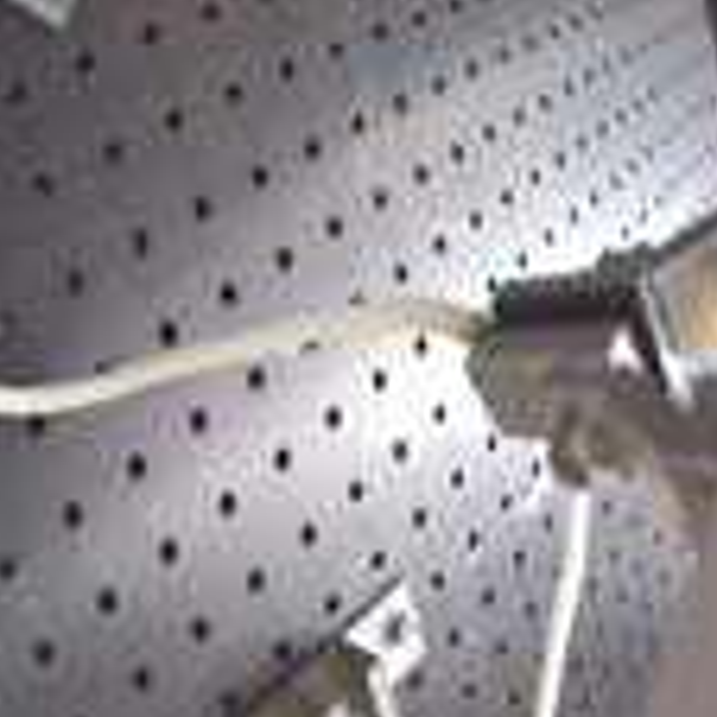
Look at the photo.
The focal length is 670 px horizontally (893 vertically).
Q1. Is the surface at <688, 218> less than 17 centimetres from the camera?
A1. No

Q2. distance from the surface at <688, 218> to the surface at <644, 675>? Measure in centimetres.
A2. 24.1 centimetres

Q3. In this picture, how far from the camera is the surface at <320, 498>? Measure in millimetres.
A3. 254 millimetres

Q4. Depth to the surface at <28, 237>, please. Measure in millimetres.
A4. 190 millimetres

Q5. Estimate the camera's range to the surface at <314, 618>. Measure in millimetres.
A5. 252 millimetres

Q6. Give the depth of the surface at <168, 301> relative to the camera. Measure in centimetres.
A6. 21.8 centimetres

